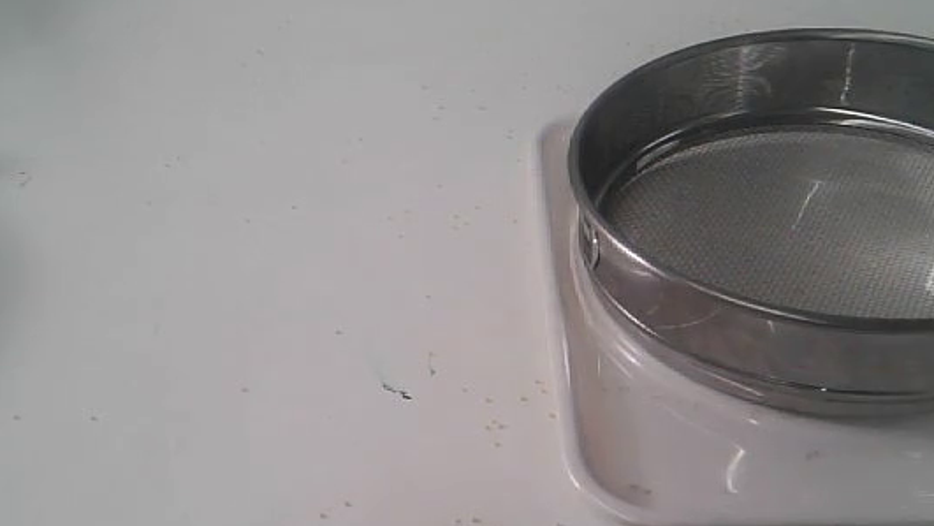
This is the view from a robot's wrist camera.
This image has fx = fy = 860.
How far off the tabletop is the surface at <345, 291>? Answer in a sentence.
Relative to the tabletop, the height of the surface at <345, 291> is 0.0 centimeters.
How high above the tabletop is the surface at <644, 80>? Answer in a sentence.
The surface at <644, 80> is 5.0 centimeters above the tabletop.
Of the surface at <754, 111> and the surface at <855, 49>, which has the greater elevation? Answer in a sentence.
Of the surface at <754, 111> and the surface at <855, 49>, the surface at <855, 49> is higher.
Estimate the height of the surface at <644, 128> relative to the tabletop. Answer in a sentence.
Measured up from the tabletop, the surface at <644, 128> is at 2.6 centimeters.
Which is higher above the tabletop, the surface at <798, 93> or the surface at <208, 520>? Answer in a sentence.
The one that's higher is the surface at <798, 93>.
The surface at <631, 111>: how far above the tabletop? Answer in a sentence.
The surface at <631, 111> is 3.8 centimeters above the tabletop.
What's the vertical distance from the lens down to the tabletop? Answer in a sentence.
The lens's height over the tabletop is 23.2 centimeters.
